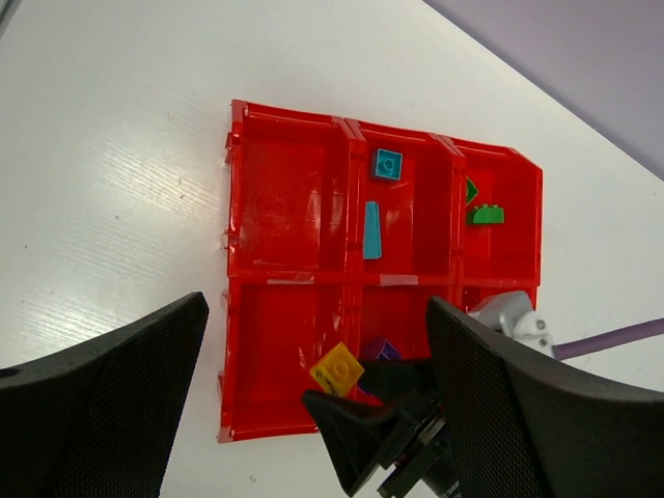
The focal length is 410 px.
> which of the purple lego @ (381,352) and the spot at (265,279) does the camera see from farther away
the purple lego @ (381,352)
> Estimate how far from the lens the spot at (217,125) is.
~43.3 centimeters
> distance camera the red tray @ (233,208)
~36.1 centimeters
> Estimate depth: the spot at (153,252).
~41.6 centimeters
